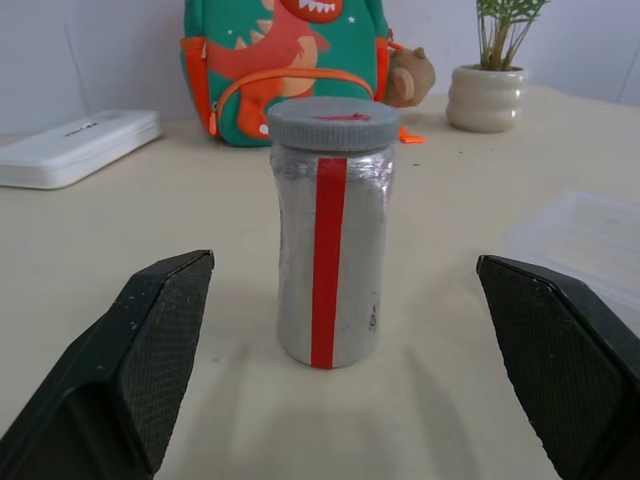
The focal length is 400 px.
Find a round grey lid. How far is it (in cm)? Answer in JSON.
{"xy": [325, 124], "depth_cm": 12.5}
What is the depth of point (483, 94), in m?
0.49
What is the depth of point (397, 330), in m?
0.19
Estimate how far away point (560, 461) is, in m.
0.07
